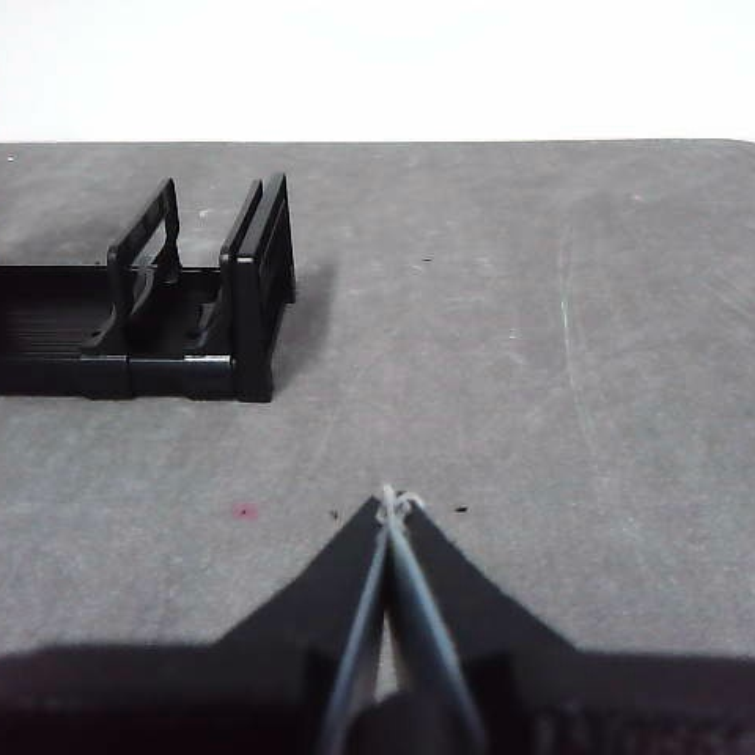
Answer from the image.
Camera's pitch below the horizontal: 34 deg
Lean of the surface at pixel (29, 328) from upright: 89 deg
